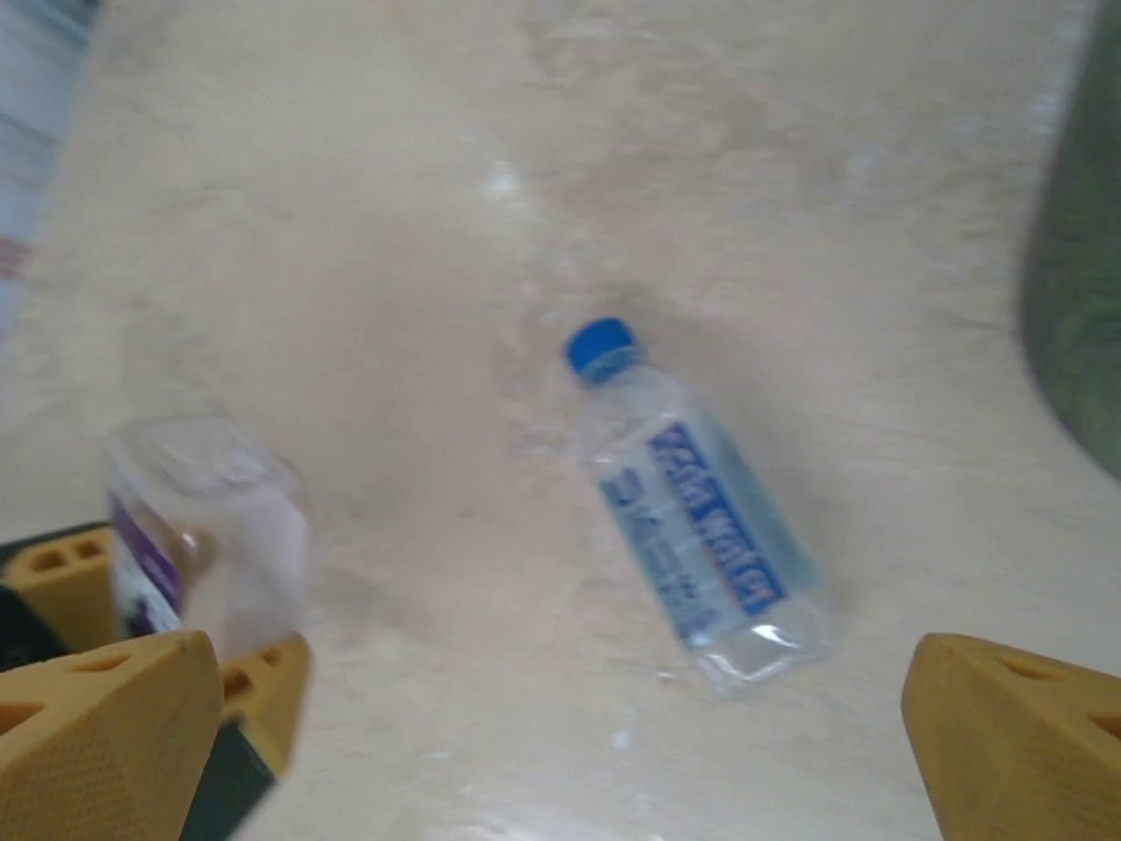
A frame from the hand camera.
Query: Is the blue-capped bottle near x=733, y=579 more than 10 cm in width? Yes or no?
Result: no
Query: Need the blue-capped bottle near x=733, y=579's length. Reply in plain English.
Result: From one end to the other, the blue-capped bottle near x=733, y=579 is roughly 15.9 cm.
